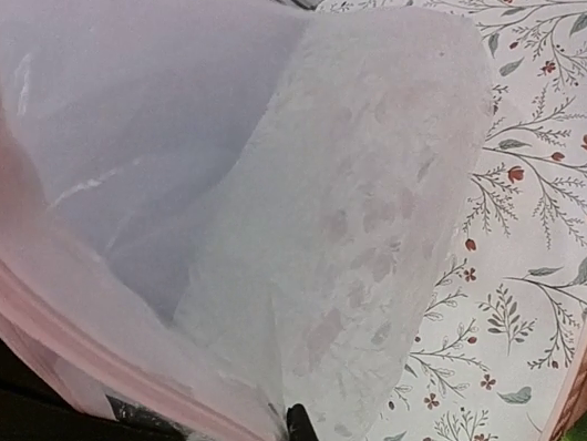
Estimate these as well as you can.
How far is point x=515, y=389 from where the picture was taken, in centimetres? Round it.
24

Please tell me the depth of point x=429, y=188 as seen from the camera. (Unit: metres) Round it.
0.35

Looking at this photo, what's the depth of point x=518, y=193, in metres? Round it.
0.28

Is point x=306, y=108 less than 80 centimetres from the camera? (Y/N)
Y.

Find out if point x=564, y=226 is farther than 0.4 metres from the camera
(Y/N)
N.

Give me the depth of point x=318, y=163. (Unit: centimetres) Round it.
49

